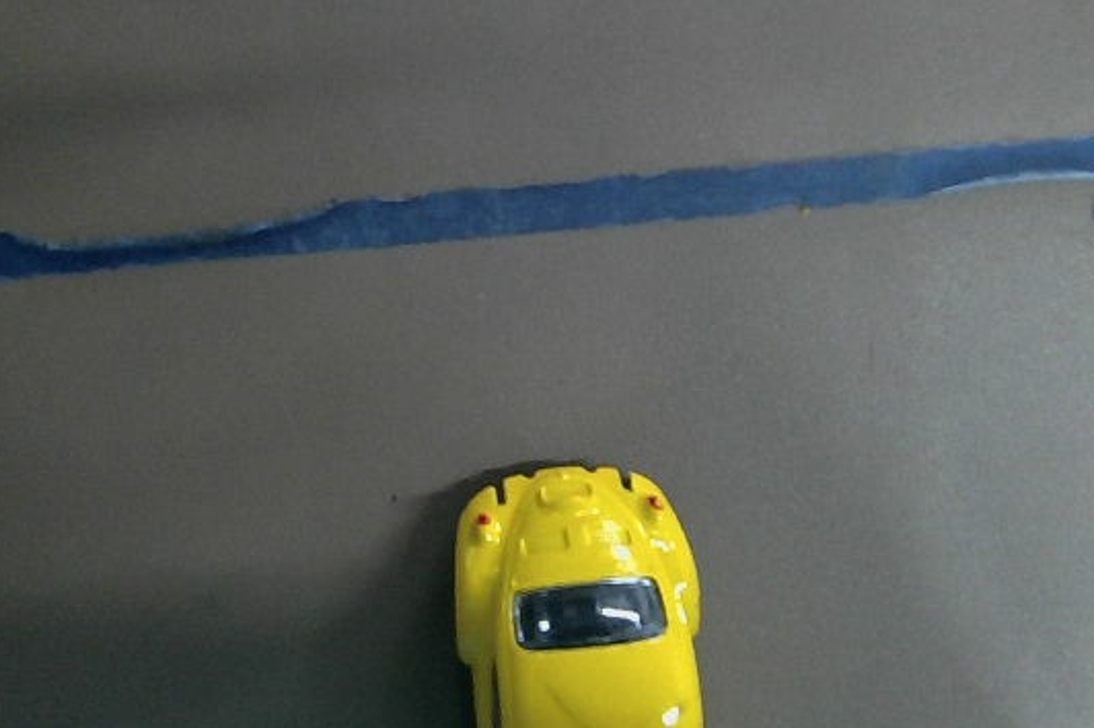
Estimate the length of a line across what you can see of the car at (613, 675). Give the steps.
Actual span ≈ 4.0 cm
Endpoints: (471, 684), (697, 671)
Apparent span = √((697 − 471)² + (684 − 671)²) = 226 px
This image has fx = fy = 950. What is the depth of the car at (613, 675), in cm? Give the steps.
Depth = focal length × actual span / apparent span = 950 × 4.0 / 226 = 16.8 cm
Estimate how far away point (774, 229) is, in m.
0.190
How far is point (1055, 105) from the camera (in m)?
0.191
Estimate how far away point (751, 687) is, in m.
0.202
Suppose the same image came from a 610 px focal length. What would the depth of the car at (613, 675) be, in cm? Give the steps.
Depth = focal length × actual span / apparent span = 610 × 4.0 / 226 = 10.8 cm
